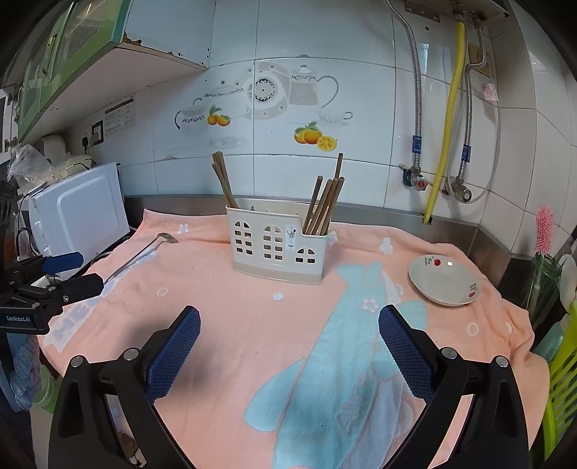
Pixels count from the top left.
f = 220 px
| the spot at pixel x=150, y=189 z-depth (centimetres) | 60.5 |
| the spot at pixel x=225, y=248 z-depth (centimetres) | 54.7 |
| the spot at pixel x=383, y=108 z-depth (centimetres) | 40.2 |
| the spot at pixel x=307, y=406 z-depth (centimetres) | 22.1 |
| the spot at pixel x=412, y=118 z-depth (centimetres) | 39.6 |
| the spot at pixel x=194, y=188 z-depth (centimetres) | 58.2 |
